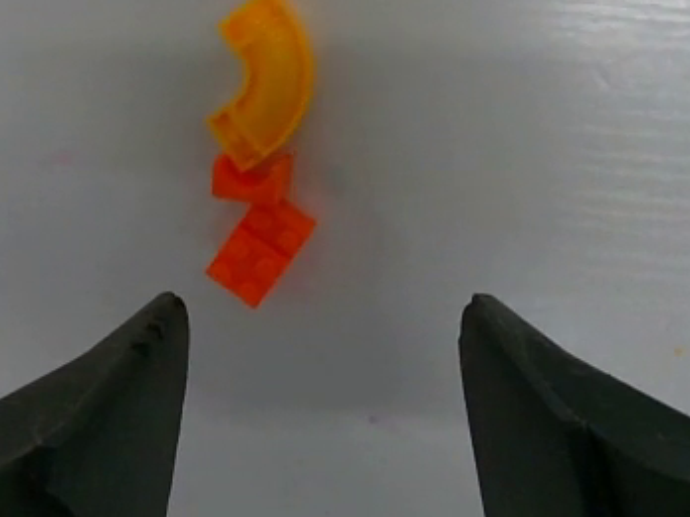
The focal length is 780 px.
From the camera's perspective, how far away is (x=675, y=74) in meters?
0.171

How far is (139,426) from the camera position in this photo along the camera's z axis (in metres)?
0.110

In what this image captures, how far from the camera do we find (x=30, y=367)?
0.226 m

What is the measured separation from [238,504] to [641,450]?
0.571ft

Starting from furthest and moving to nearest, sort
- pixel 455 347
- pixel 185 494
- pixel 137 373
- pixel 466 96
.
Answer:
pixel 185 494
pixel 455 347
pixel 466 96
pixel 137 373

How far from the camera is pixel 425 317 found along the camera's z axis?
0.201 meters

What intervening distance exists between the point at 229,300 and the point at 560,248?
86 millimetres

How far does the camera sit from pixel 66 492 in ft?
0.265

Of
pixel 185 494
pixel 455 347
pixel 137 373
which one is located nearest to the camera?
pixel 137 373

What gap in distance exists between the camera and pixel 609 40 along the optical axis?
171mm

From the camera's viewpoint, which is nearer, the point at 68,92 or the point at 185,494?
the point at 68,92

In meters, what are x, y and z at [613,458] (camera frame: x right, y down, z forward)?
(0.025, 0.018, 0.074)

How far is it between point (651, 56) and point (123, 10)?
124 mm

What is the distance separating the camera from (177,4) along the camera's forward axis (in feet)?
0.598

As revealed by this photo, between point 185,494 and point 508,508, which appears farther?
point 185,494

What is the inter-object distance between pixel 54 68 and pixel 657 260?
156mm

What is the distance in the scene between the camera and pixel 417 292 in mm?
199

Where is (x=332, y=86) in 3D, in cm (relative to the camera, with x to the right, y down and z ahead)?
(-0.3, -4.1, 18.4)

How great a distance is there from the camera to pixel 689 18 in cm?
16.7

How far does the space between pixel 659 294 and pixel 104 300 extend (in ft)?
0.472

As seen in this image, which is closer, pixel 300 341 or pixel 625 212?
pixel 625 212

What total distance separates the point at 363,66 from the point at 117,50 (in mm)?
61

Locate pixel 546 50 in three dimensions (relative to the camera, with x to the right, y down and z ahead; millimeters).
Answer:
(45, -47, 173)
